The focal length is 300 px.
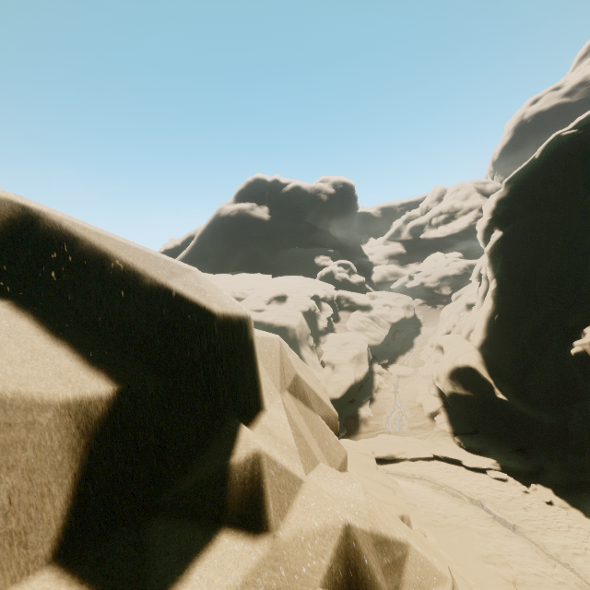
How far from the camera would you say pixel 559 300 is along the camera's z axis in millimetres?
16906

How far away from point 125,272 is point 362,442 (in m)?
25.0

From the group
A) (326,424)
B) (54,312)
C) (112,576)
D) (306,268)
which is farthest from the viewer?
(306,268)

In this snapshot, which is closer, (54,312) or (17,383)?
(17,383)

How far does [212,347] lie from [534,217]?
24.2m

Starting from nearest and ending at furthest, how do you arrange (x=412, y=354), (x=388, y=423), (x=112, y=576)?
(x=112, y=576), (x=388, y=423), (x=412, y=354)

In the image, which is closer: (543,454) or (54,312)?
(54,312)

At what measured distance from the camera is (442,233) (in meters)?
74.0

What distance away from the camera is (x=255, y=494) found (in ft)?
3.47

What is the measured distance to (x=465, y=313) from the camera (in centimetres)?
3177

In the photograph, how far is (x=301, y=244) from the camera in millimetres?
73062

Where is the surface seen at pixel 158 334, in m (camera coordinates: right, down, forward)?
(-0.58, 0.17, 1.25)

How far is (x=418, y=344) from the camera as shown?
39.0 m

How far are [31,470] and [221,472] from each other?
1.85 feet

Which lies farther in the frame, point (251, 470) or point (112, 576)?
point (251, 470)

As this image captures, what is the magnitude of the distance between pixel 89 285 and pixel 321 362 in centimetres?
2928

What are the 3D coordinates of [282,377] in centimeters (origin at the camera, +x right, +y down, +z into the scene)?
(-10, 63, 226)

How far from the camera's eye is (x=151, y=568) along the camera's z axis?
2.70ft

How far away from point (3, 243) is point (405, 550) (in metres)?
2.39

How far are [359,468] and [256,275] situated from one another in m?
41.4

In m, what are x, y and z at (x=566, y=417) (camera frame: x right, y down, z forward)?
(16.19, 7.28, 17.59)

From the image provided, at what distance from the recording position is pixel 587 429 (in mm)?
15133

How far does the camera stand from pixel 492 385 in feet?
66.4
